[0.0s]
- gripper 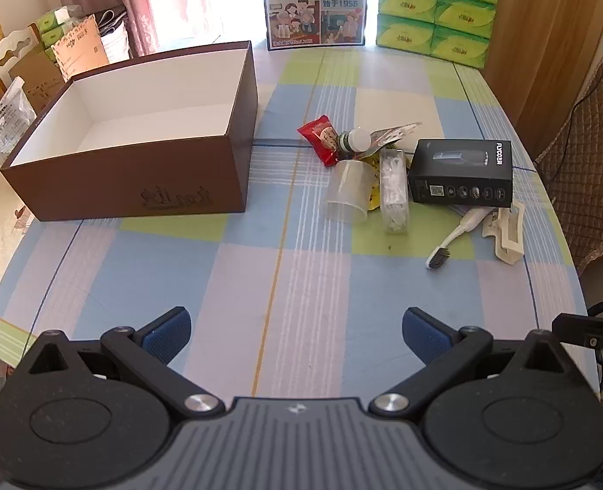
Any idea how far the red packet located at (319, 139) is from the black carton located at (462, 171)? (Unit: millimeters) 187 mm
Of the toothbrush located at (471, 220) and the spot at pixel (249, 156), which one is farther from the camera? The spot at pixel (249, 156)
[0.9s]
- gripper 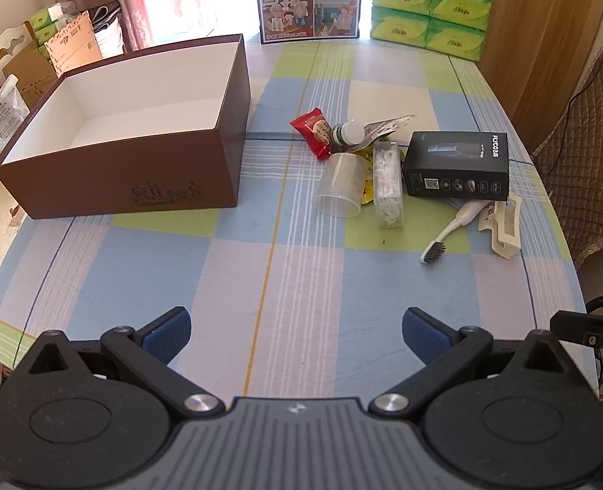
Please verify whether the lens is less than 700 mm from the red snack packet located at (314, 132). Yes
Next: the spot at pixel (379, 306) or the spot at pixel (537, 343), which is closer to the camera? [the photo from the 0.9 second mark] The spot at pixel (537, 343)
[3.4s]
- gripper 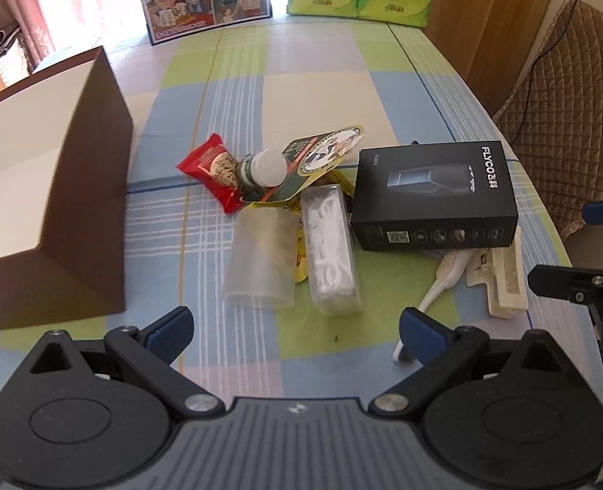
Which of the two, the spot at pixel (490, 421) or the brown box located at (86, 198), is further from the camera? The brown box located at (86, 198)
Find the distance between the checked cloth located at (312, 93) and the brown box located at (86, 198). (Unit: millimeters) 282 mm
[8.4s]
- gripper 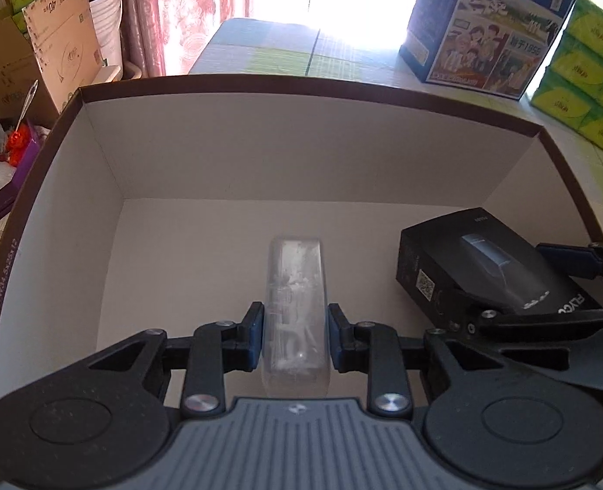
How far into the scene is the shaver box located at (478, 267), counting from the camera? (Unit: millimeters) 163 mm
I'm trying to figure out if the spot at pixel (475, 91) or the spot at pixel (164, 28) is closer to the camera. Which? The spot at pixel (475, 91)
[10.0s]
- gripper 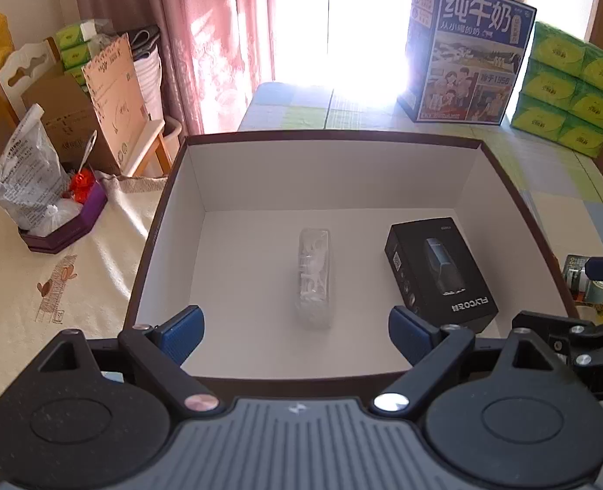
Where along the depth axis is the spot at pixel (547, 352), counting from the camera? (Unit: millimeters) 69 mm
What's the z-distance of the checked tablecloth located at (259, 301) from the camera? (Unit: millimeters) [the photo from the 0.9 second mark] 307 mm
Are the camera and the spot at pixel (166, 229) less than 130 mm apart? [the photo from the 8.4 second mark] No
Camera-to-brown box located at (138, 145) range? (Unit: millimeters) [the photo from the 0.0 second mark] 280 mm
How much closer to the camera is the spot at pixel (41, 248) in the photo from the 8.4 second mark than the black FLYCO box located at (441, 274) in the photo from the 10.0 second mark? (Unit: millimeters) 168 mm
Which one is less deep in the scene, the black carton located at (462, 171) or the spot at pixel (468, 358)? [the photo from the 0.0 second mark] The spot at pixel (468, 358)
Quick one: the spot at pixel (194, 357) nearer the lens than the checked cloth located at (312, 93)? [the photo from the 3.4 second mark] Yes
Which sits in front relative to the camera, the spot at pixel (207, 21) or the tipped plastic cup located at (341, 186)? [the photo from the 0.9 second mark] The tipped plastic cup located at (341, 186)
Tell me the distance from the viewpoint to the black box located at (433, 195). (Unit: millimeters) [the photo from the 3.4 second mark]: 218 mm
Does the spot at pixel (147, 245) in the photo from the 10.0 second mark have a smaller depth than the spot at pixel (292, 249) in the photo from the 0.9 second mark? Yes
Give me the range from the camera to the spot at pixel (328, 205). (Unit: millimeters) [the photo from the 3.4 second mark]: 220 mm
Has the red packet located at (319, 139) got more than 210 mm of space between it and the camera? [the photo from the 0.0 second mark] Yes
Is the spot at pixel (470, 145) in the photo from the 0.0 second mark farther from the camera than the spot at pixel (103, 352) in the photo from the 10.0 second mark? Yes
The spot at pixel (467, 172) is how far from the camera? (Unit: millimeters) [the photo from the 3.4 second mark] 216 mm
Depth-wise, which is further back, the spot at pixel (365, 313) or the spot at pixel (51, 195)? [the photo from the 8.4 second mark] The spot at pixel (365, 313)
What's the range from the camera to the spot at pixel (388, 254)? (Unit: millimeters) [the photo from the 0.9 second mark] 332 mm
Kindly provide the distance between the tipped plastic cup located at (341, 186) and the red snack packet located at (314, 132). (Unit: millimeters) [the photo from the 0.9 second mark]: 96 mm
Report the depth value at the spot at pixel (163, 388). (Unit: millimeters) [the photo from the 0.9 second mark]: 64 mm
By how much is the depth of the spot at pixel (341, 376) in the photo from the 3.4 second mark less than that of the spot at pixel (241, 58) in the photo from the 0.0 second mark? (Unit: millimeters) 211 mm
